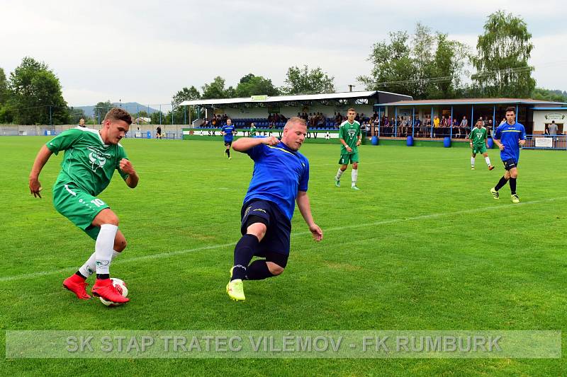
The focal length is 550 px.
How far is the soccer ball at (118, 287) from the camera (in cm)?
502.3
